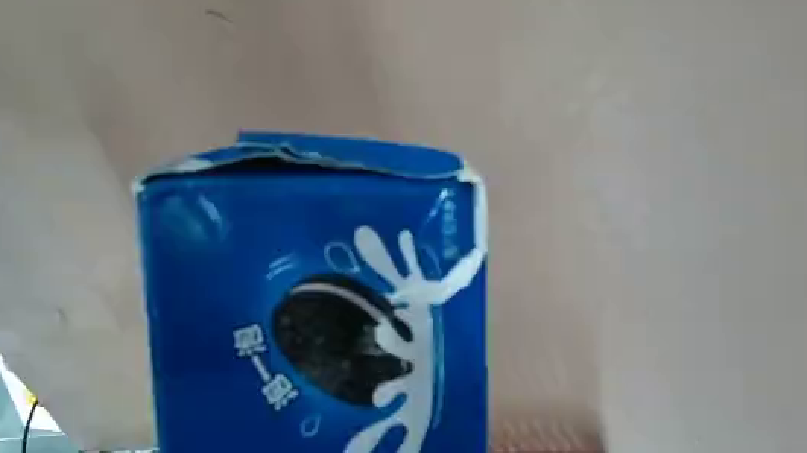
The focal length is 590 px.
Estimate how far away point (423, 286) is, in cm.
8.3
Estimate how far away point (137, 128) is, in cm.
56.6
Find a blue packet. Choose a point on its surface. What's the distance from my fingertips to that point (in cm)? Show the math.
Where the fingertips would meet: pixel (325, 424), depth ≈ 15.6 cm
Blue packet: pixel (315, 263), depth ≈ 8.3 cm
Forward = object depth - fingertip depth = 8.3 - 15.6 = -7.3 cm
Right of the fingertips ≈ 0.2 cm
Down from the fingertips ≈ -4.6 cm
Total distance = sqrt(forward^2 + right^2 + down^2) = sqrt((-7.3)^2 + 0.2^2 + (-4.6)^2) = 8.6 cm
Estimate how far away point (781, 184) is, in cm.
49.5
